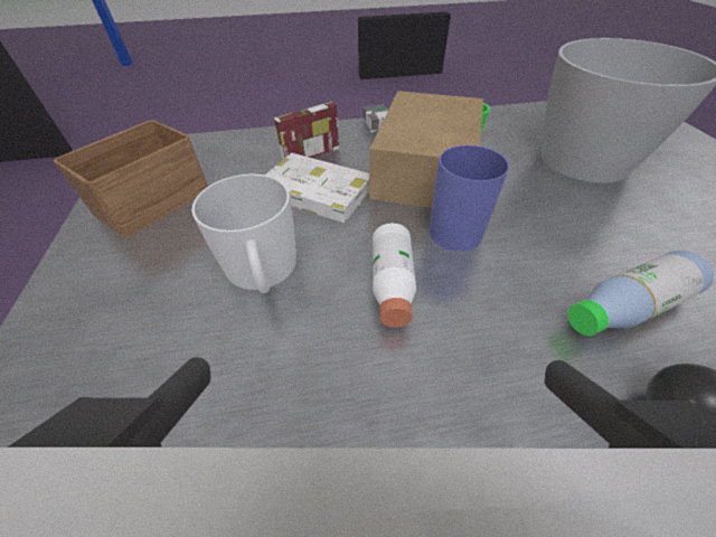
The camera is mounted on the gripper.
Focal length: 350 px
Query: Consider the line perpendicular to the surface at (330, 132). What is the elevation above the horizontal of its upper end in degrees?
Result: 0
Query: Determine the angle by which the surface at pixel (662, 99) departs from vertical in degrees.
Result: 4
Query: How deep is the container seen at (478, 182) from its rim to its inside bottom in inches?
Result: 4
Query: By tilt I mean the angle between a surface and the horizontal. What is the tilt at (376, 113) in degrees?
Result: 1
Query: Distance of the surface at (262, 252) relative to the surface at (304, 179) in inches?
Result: 7
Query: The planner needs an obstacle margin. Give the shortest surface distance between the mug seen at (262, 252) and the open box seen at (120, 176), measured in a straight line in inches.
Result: 5
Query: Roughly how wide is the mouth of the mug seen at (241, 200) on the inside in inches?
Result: 3
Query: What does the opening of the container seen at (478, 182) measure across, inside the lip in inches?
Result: 3
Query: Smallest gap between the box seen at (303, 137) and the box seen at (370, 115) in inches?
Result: 3
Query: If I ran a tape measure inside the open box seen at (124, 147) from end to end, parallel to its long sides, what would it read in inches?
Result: 5
